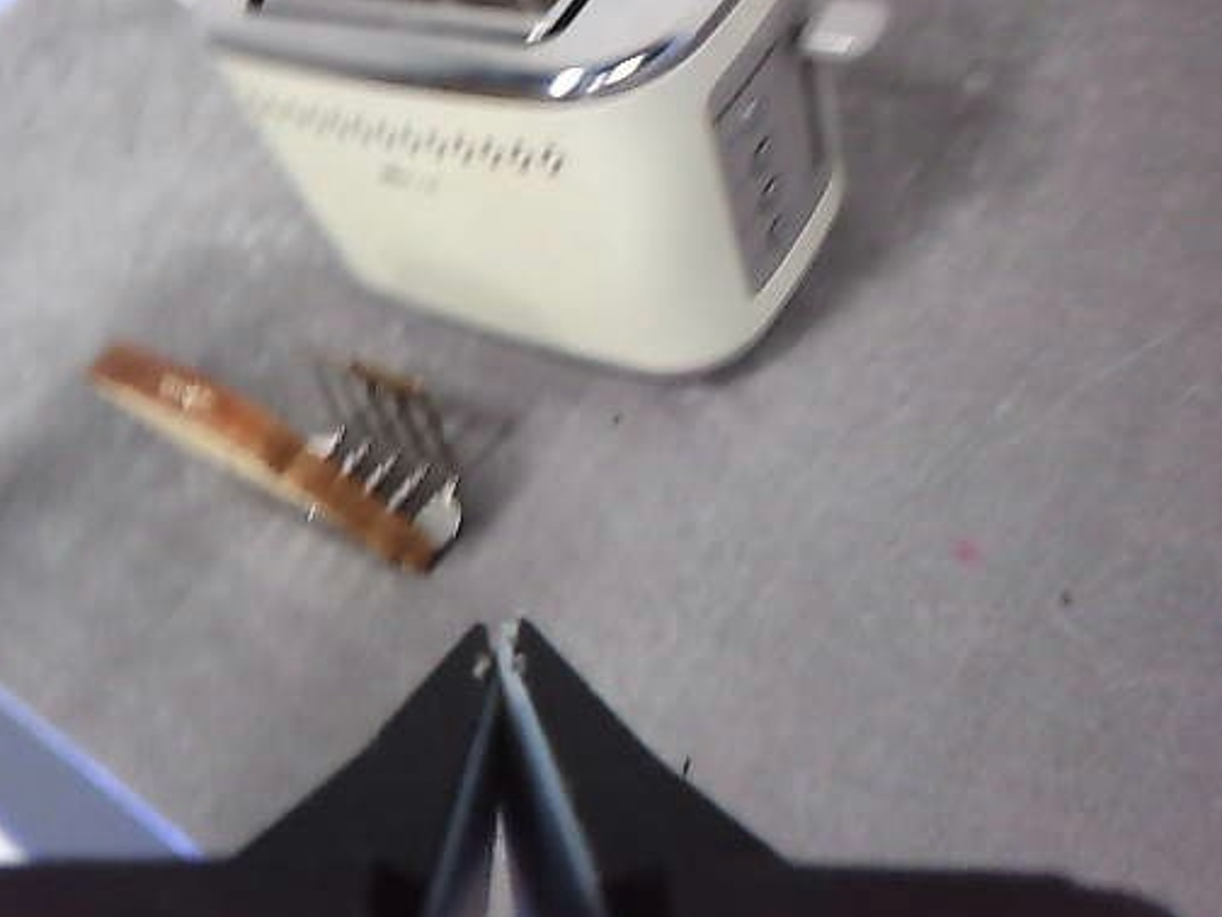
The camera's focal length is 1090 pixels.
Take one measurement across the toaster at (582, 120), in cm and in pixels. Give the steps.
Physical size ≈ 25.4 cm
Edge pixels: (248, 120), (835, 120)
Size in pixels = 835 − 248 = 587 px
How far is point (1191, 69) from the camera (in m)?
0.506
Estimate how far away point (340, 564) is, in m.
0.506
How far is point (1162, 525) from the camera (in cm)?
39.6
